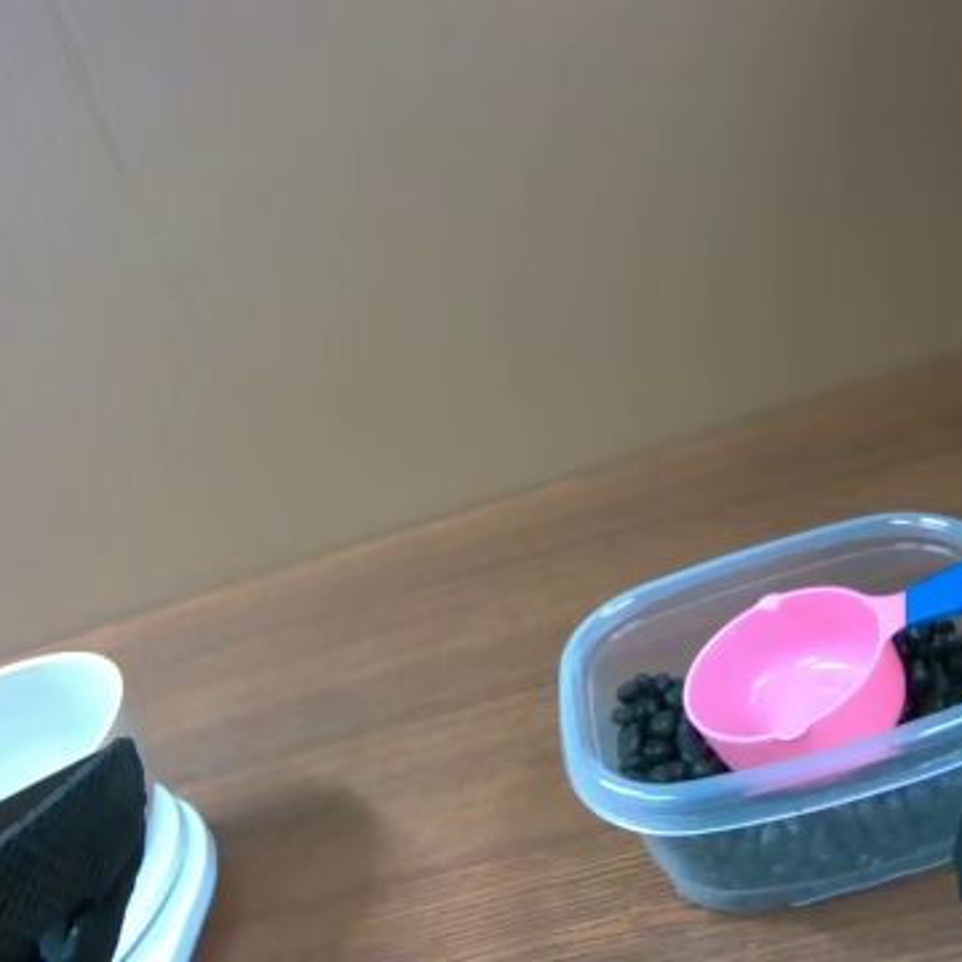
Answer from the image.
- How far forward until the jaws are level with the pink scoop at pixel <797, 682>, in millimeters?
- 180 mm.
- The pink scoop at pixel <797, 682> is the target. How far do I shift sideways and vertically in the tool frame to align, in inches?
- It's 3.2 in right and 4.9 in down.
